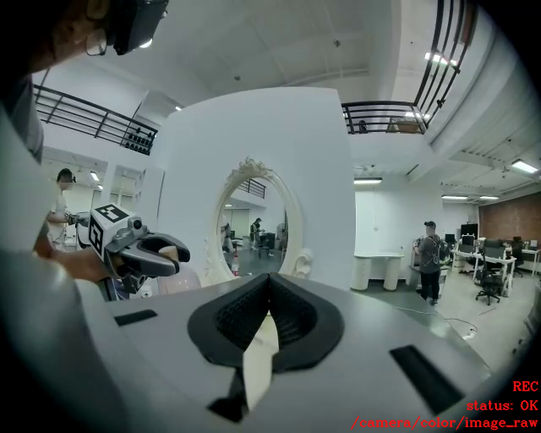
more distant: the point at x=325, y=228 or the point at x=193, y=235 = point at x=193, y=235
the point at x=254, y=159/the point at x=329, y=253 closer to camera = point at x=329, y=253
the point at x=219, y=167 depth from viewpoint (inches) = 31
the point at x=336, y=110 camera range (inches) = 20
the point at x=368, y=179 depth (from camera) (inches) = 86
